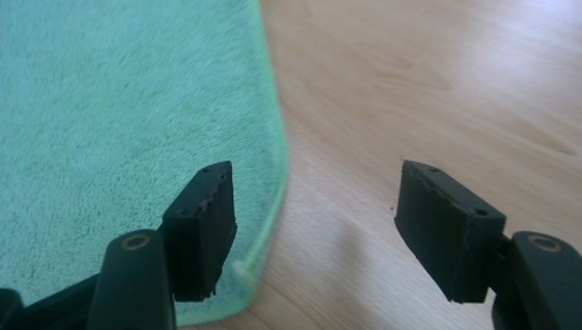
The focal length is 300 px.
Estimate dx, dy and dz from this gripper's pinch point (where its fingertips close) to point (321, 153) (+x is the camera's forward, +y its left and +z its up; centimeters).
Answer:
(4.7, -0.8, 1.3)

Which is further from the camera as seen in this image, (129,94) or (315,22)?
(315,22)

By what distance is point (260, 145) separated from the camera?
6.34 inches

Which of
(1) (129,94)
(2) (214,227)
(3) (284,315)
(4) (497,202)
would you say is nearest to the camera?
(2) (214,227)

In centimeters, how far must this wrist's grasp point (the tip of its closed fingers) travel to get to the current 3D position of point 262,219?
4.5

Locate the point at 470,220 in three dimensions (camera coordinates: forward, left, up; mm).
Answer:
(66, -40, -12)

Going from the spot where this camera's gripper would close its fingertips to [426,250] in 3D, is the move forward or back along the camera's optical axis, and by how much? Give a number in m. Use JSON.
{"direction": "back", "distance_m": 0.030}

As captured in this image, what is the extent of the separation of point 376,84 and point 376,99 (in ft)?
0.035

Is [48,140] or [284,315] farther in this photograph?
[48,140]

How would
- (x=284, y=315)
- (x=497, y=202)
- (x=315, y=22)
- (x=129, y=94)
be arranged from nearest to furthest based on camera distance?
(x=284, y=315) → (x=497, y=202) → (x=129, y=94) → (x=315, y=22)

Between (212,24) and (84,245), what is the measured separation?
149 millimetres

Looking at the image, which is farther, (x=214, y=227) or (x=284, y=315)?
(x=284, y=315)

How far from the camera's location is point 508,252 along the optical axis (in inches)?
2.55

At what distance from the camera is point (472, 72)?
183 mm

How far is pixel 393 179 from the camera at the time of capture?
0.155 meters

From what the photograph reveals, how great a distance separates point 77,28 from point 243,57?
111mm

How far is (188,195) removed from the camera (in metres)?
0.075

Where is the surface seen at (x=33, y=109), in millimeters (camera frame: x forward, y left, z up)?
(168, 145, 31)

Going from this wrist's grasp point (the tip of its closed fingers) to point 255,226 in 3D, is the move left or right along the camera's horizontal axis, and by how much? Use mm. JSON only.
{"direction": "left", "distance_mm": 25}

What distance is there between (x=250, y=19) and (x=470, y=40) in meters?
0.144

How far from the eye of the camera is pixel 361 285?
0.135 m

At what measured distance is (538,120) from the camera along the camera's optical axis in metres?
0.170

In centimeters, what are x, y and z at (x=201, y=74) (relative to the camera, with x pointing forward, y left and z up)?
(17.8, 5.4, 5.4)

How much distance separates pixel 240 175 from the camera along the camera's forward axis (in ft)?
0.505

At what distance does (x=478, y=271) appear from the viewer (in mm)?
69

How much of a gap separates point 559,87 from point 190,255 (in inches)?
8.90

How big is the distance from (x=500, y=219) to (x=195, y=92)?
0.158m
